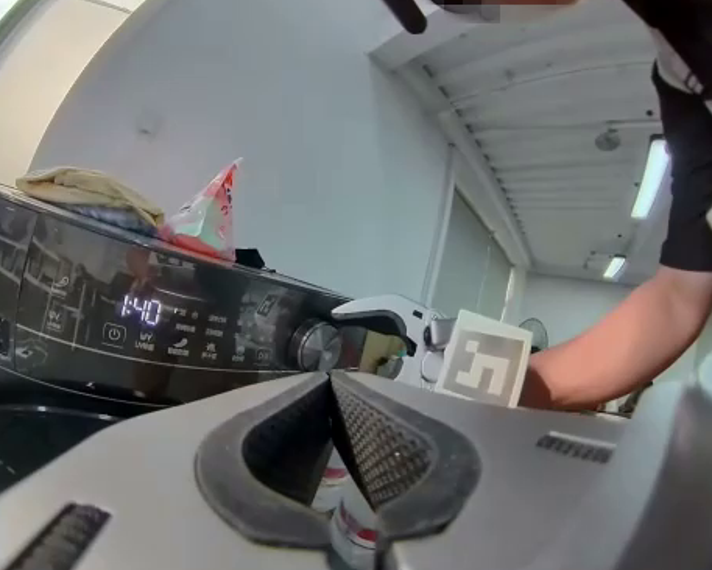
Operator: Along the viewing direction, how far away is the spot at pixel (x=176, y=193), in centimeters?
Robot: 67.5 centimeters
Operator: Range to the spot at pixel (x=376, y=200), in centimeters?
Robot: 135.5 centimeters
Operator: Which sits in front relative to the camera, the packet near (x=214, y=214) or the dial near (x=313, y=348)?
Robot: the dial
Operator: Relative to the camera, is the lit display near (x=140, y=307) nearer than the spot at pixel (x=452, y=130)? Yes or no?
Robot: yes
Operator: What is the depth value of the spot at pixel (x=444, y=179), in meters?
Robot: 1.881 meters
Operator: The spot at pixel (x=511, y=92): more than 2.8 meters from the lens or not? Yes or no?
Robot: no
